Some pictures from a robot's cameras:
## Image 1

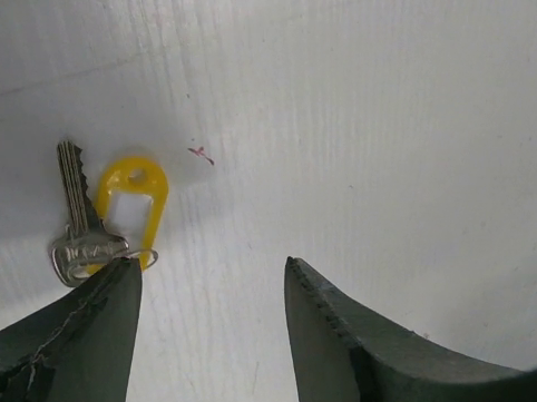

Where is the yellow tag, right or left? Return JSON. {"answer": "left"}
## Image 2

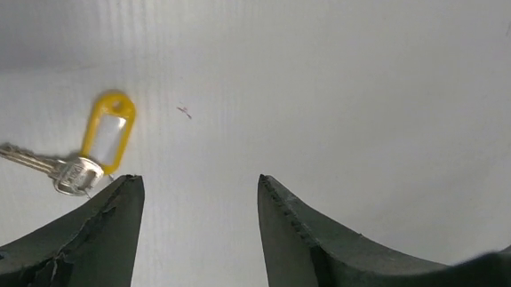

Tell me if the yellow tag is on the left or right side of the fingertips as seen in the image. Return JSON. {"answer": "left"}
